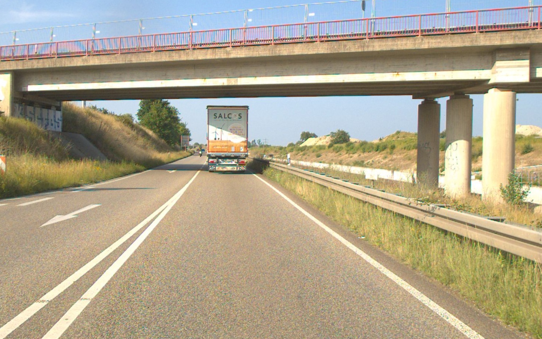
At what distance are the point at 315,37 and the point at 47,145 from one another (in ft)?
55.6

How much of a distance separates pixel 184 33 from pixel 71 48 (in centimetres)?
826

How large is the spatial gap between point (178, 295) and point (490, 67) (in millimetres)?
25877

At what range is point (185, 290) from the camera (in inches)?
274

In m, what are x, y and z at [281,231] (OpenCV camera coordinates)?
(0.20, 1.14, 12.34)

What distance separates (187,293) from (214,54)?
28.2 metres

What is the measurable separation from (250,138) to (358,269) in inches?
1195

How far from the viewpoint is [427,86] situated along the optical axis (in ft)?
116

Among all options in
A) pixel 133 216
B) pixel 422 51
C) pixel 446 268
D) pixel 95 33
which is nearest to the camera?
pixel 446 268

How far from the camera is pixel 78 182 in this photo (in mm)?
27409

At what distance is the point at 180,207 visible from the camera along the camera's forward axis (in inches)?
665

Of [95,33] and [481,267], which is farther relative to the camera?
[95,33]

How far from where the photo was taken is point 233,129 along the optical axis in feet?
126

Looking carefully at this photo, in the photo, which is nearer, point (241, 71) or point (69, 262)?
point (69, 262)

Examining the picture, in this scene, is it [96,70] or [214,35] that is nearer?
[214,35]

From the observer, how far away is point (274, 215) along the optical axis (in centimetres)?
1530

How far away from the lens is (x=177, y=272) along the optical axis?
26.2 ft

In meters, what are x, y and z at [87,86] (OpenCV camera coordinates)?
(-11.61, -5.03, 39.50)

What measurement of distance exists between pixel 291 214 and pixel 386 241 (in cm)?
560

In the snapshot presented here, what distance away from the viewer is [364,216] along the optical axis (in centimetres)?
1246

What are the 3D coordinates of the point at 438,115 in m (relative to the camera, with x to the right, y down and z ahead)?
(10.18, -3.14, 39.00)

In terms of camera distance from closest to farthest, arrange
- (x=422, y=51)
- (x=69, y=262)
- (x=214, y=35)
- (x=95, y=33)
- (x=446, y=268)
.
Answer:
(x=446, y=268)
(x=69, y=262)
(x=422, y=51)
(x=214, y=35)
(x=95, y=33)

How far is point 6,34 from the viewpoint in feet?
136
